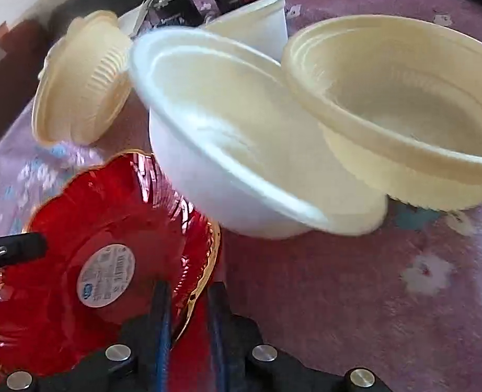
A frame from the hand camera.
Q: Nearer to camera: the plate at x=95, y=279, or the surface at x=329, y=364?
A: the surface at x=329, y=364
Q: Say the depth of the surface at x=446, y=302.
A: approx. 114 millimeters
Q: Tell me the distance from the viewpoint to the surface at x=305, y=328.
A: approx. 133 millimeters
